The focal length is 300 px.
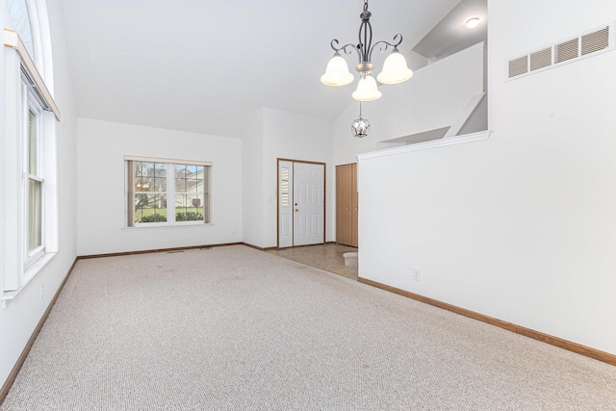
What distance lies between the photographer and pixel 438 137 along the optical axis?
5707mm

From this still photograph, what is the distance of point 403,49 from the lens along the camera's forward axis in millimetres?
5809

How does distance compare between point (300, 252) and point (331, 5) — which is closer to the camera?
point (331, 5)

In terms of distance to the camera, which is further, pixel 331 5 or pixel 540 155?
pixel 331 5

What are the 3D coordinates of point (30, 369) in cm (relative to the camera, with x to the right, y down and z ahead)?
(-184, 108, 196)

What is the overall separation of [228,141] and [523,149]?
607cm

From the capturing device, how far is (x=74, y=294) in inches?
139

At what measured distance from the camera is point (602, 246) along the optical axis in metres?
2.11

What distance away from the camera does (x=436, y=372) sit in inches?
74.8

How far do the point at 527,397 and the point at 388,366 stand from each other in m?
0.77

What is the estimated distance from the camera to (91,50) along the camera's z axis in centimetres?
429

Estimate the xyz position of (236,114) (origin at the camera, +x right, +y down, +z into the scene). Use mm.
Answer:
(-1550, -1976, 6418)

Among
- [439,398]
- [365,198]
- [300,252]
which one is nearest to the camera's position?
[439,398]

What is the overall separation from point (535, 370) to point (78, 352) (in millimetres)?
3179

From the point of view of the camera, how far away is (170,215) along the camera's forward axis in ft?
21.6

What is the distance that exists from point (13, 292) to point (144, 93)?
439 cm

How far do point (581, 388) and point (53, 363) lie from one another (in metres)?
3.38

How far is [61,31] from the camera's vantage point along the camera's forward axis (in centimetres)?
368

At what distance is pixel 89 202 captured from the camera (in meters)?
5.60

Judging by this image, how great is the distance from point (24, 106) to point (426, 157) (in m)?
3.62

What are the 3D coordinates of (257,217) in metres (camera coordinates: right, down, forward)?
(-1.14, 0.26, 6.69)

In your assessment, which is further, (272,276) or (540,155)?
(272,276)

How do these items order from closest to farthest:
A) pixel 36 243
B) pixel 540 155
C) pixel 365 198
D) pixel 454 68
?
pixel 540 155, pixel 36 243, pixel 365 198, pixel 454 68
